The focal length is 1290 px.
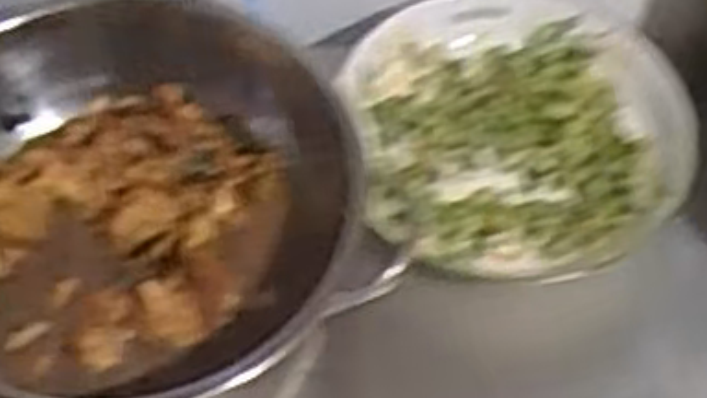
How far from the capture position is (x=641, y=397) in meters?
0.712

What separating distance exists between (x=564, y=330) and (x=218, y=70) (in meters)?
0.258

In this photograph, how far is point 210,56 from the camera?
2.557 ft

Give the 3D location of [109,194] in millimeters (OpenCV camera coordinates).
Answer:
(-143, -3, 749)

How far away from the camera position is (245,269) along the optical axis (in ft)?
2.337

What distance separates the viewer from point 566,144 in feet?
2.524

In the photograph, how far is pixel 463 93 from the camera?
79.4 cm

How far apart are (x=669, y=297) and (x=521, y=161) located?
12.2 cm

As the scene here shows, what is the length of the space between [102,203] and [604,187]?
29.1cm

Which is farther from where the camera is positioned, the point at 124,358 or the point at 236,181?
the point at 236,181

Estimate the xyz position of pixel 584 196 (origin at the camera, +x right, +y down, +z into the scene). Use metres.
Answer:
(0.133, -0.002, 0.745)

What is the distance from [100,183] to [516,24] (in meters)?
0.277

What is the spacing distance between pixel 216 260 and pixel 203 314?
3.0cm

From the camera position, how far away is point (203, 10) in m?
0.769

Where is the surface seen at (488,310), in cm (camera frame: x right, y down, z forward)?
(7.6, 6.3, 72.6)

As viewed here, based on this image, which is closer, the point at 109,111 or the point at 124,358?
the point at 124,358

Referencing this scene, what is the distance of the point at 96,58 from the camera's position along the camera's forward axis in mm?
770

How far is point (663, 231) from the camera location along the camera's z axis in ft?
2.320

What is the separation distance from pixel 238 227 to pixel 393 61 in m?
0.146

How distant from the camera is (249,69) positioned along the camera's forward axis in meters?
0.782

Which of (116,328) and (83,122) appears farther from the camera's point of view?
(83,122)
